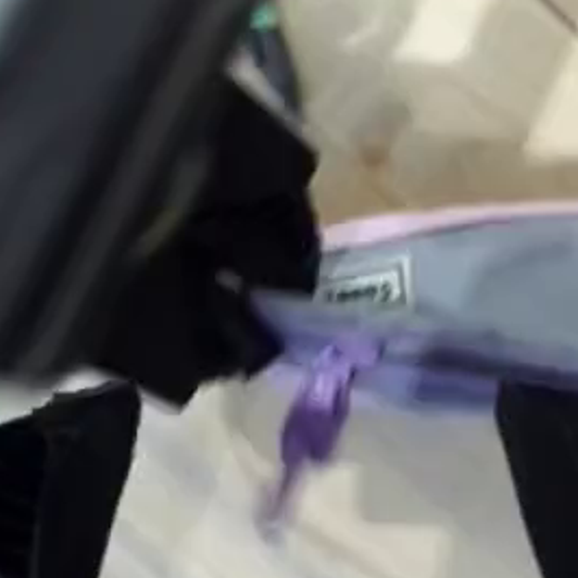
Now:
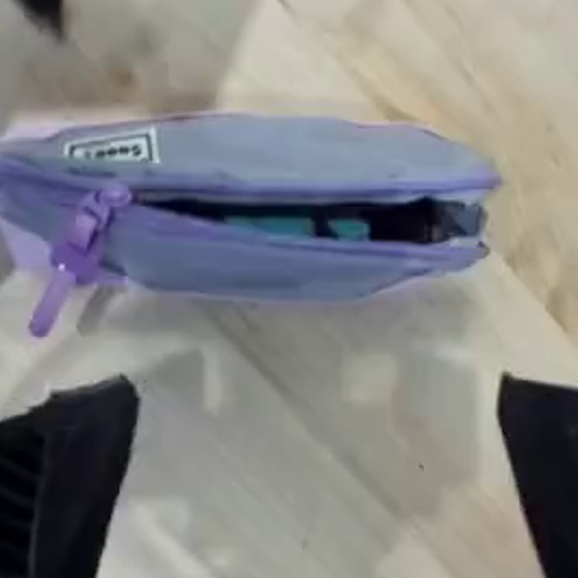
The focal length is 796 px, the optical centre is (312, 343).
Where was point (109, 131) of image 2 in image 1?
[357, 258]
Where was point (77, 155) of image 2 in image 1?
[317, 298]
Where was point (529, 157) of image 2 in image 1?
out of view
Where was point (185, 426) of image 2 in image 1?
[469, 555]
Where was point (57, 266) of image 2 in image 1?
[302, 444]
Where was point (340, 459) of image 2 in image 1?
out of view
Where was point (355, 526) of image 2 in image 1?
out of view
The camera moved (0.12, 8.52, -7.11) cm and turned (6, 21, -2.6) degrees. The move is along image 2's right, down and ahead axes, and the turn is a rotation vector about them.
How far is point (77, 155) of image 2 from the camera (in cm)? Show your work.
In image 1: (317, 298)
Lens distortion: small
Corrected for the turn = (317, 298) rotated by (-6, -21, 2.6) degrees = (12, 375)
Parallax in y = 375 - 155 = 220 px
Pixels from centre = 375 - 343 = 32 px
Depth = (focal length * move down - pixels from centre * move ahead) / parallax = (796 * 8.52 - 32 * (-7.11)) / 220 = (6781.92 - (-227.52)) / 220 = 7009.44 / 220 = 31.9 cm
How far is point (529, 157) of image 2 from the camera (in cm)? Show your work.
In image 1: out of view, so can't triangulate
Estimated depth ≈ 42.2 cm
